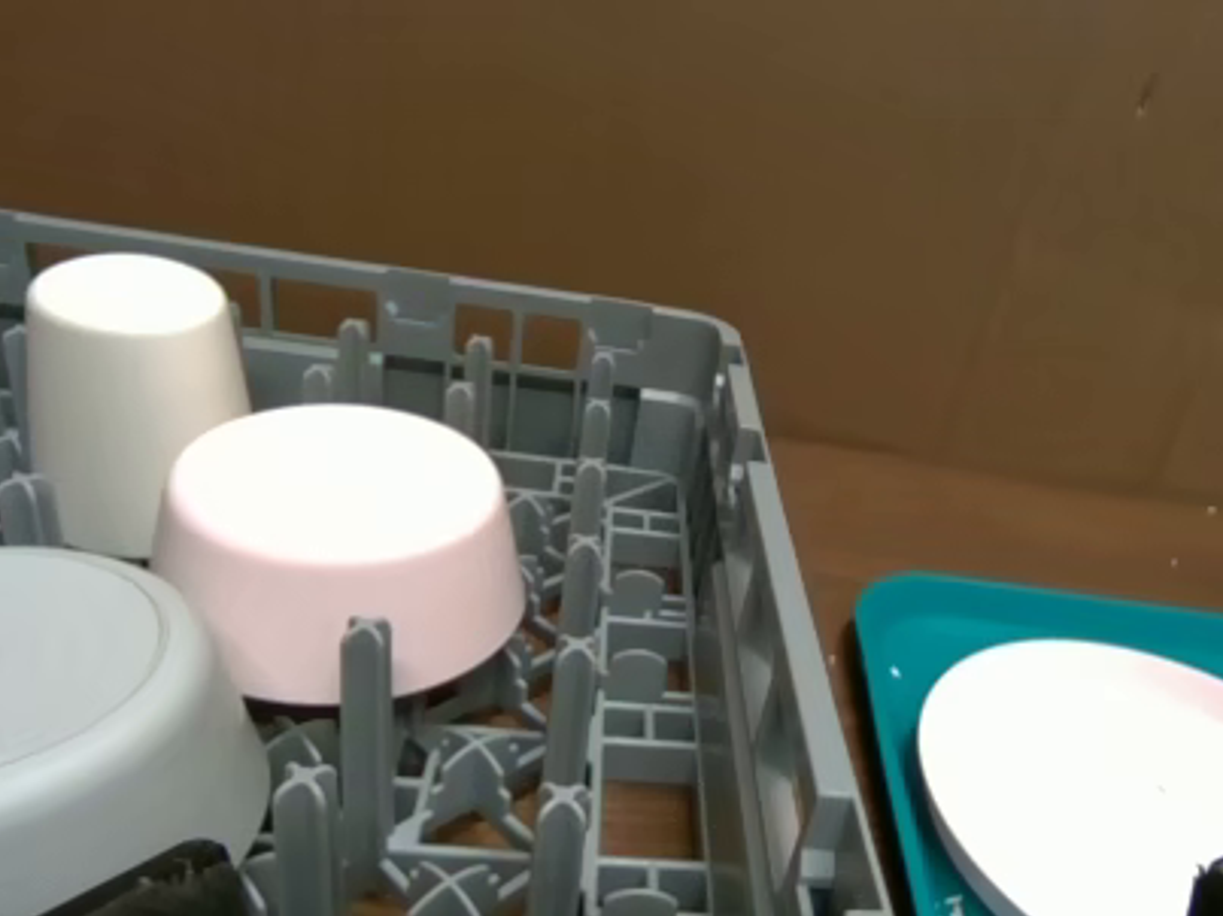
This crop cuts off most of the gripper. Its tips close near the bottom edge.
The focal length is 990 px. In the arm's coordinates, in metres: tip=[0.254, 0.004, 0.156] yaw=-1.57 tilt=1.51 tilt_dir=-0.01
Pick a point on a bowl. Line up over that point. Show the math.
Bowl: at (4, 741)
Spot straight below the gripper: below the image
Gap right in the image ≈ -0.130 m
Gap up in the image ≈ 0.084 m
Image right, in the arm's axes = (cos(yaw), sin(yaw)) = (cos(-1.57), sin(-1.57)) = (0.001, -1.000)
Image up, in the arm's axes = (-sin(yaw), cos(yaw)) = (1.000, 0.001)
Move = gap right × image right + gap up × image up = -0.130 × (0.001, -1.000) + 0.084 × (1.000, 0.001) = (0.084, 0.130) m
New position = tip + move = (0.254, 0.004) + (0.084, 0.130) = (0.338, 0.134) m
Distance to move = √(0.084² + 0.130²) = 0.155 m
Lined up to begin with (within 0.02 m)? 0.155 ≥ 0.02, so no
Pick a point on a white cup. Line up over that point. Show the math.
White cup: at (132, 338)
Spot straight below the gripper: below the image
Gap right in the image ≈ -0.173 m
Gap up in the image ≈ 0.226 m
Image right, in the arm's axes = (cos(yaw), sin(yaw)) = (cos(-1.57), sin(-1.57)) = (0.001, -1.000)
Image up, in the arm's axes = (-sin(yaw), cos(yaw)) = (1.000, 0.001)
Move = gap right × image right + gap up × image up = -0.173 × (0.001, -1.000) + 0.226 × (1.000, 0.001) = (0.226, 0.173) m
New position = tip + move = (0.254, 0.004) + (0.226, 0.173) = (0.480, 0.177) m
Distance to move = √(0.226² + 0.173²) = 0.285 m
Lined up to begin with (within 0.02 m)? 0.285 ≥ 0.02, so no
